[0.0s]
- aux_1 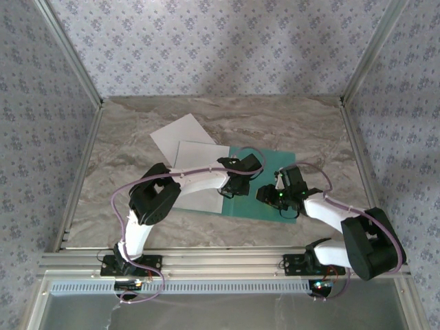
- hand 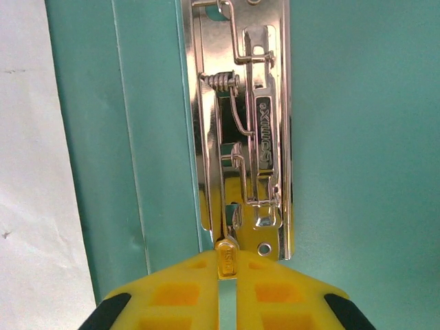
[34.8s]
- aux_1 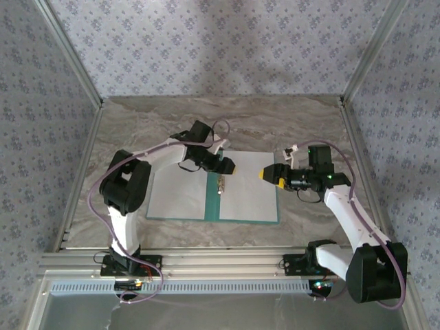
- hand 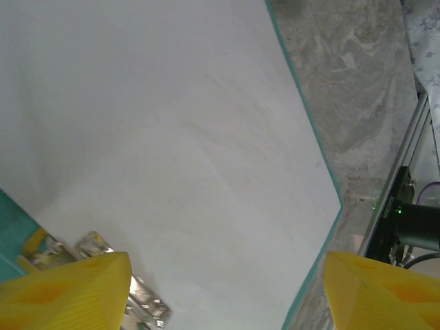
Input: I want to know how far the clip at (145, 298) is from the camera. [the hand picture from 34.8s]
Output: Around 14.8 centimetres.
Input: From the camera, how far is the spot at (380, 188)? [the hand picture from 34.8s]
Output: Around 39.1 centimetres.
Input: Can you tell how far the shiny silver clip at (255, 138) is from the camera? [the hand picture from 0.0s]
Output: Around 8.5 centimetres.
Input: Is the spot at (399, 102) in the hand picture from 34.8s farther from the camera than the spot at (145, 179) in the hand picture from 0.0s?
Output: Yes.
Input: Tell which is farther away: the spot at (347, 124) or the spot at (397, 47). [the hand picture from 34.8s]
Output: The spot at (397, 47).
